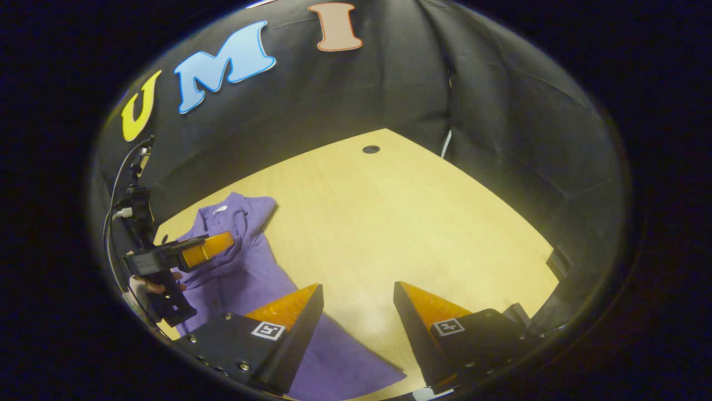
**Between pixel <281, 253> and pixel <377, 91>, what's the distance?
A: 1356 millimetres B: 136 millimetres C: 293 millimetres D: 631 millimetres**
D

**Between pixel <315, 127> and pixel <392, 254>, what's the distance?
A: 308 millimetres B: 187 millimetres C: 836 millimetres D: 508 millimetres**
D

**Between pixel <446, 273> and pixel <454, 309>, what's the distance?
A: 156 millimetres B: 75 millimetres C: 226 millimetres D: 108 millimetres**
A

